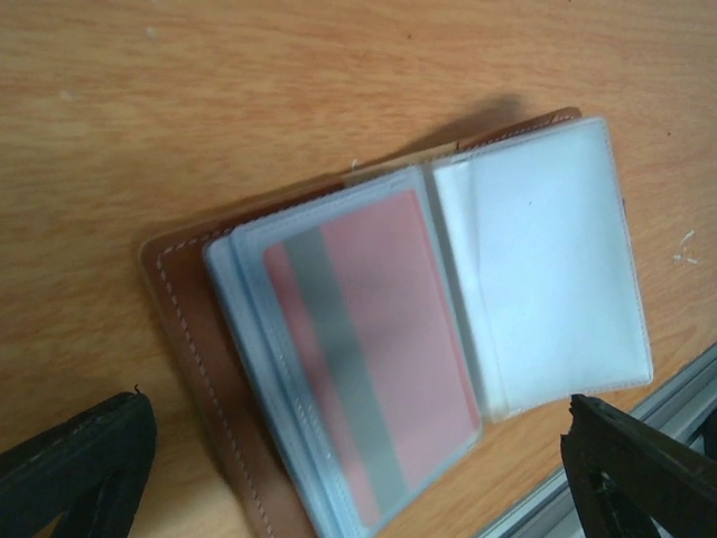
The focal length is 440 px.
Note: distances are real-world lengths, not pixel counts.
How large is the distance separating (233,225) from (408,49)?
84 millimetres

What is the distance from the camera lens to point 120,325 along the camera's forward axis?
0.096m

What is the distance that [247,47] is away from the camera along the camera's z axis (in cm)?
11.1

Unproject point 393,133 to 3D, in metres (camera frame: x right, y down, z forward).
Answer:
(0.012, -0.042, 0.139)

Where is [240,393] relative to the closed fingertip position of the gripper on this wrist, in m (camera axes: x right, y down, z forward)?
(-0.029, -0.002, 0.012)

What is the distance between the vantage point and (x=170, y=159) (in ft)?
0.331

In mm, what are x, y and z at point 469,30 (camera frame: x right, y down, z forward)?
(42, -86, 159)

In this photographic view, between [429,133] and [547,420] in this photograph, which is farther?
[547,420]

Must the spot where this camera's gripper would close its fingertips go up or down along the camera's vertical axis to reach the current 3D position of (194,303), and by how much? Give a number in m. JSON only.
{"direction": "up", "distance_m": 0.025}

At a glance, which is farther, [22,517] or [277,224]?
[277,224]

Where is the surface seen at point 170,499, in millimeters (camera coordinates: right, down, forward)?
(-43, 55, 102)

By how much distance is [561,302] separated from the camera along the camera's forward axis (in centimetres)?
14.9

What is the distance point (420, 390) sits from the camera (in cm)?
13.2

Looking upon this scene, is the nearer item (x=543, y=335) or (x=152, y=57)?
(x=152, y=57)

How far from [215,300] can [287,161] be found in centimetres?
4.2

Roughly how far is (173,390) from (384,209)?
72 millimetres

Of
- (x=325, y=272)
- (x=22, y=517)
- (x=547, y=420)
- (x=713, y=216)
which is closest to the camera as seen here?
(x=22, y=517)

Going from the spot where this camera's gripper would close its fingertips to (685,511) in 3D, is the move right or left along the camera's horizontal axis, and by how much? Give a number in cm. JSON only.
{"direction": "right", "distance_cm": 4.5}

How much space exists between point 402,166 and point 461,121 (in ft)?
0.117

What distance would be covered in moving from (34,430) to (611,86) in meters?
0.267

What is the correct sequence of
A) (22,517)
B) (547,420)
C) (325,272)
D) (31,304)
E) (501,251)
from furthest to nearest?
(547,420), (501,251), (325,272), (31,304), (22,517)

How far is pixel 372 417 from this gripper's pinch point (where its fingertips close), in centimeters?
2.9

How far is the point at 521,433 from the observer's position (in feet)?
0.600

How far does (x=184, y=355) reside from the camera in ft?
0.337

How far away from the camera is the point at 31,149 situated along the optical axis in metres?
0.086

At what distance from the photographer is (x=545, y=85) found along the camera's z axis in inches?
7.35

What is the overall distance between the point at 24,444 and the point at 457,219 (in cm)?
11.9
